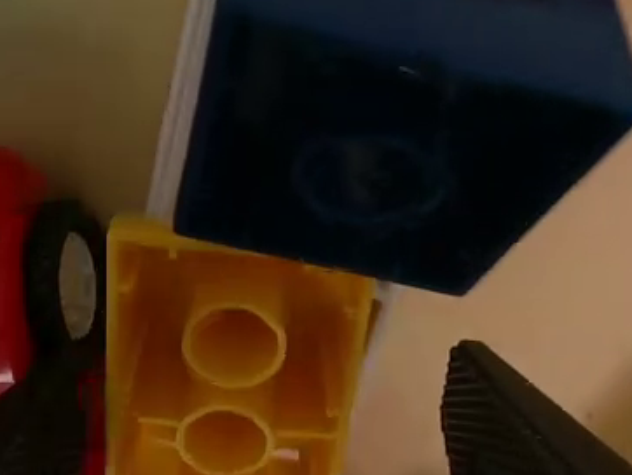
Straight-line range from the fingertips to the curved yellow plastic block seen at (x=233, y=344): 0.5 inches.
